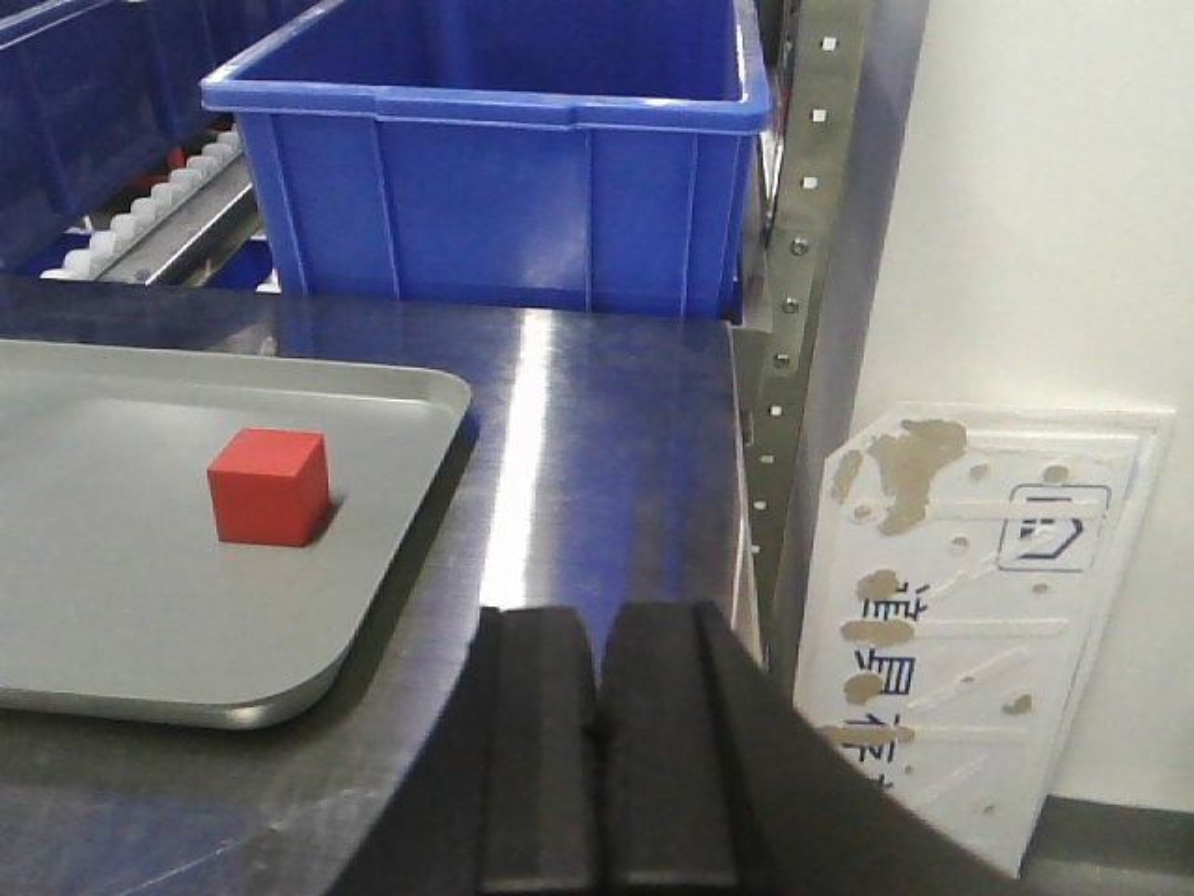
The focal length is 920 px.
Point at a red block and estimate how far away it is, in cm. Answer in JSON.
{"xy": [267, 476], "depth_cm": 36.6}
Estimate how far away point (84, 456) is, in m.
0.440
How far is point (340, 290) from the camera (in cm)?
65.8
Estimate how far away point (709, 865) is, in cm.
7.6
